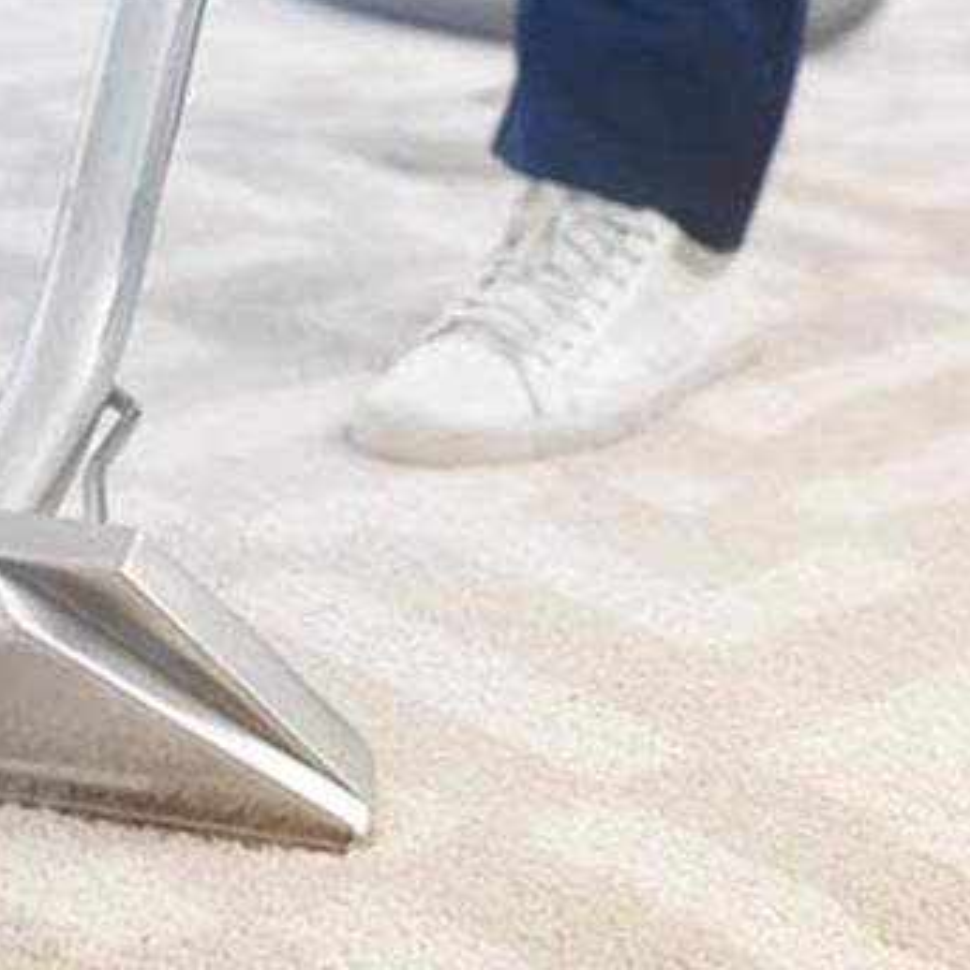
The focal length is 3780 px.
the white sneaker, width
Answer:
~0.12 m
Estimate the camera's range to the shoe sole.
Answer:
~1.82 m
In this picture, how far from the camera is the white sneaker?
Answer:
~1.86 m
